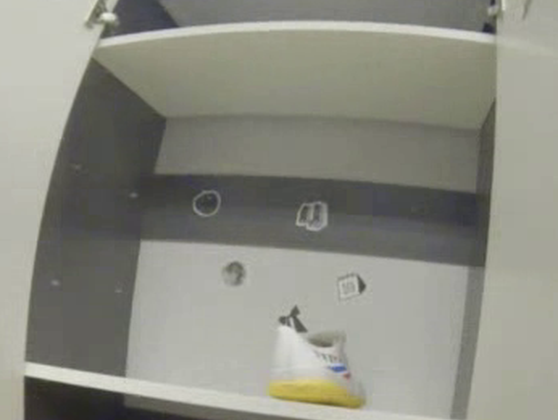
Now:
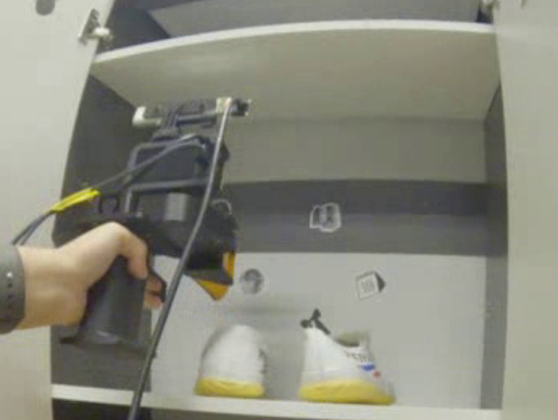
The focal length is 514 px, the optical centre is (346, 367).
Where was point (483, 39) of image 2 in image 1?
[483, 49]
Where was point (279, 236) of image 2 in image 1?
[265, 232]
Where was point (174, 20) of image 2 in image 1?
[183, 9]
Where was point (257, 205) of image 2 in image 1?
[246, 199]
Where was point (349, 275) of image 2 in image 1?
[330, 275]
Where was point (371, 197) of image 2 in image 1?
[360, 199]
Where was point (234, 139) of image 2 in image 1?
[229, 132]
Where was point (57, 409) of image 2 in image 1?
[29, 387]
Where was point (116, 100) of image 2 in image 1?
[116, 86]
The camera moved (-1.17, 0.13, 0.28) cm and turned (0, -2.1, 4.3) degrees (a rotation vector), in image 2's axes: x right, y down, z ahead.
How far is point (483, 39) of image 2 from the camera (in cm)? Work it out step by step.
Match in image 1: (483, 49)
Lens distortion: too large to triangulate
Estimated depth: about 42.0 cm
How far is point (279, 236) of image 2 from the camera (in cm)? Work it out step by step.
Match in image 1: (265, 232)
Lens distortion: too large to triangulate
Estimated depth: about 70.1 cm
